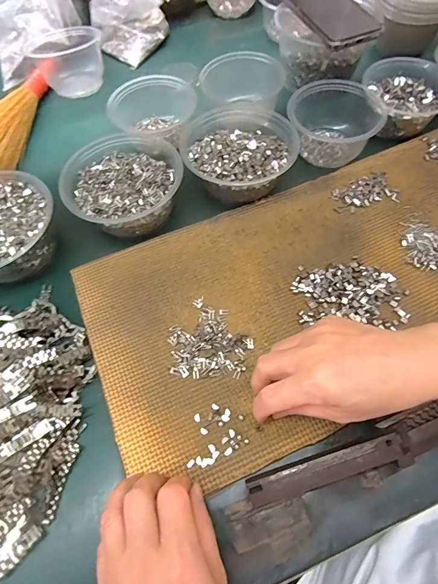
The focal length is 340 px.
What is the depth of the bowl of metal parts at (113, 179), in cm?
41.2
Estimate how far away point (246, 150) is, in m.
0.406
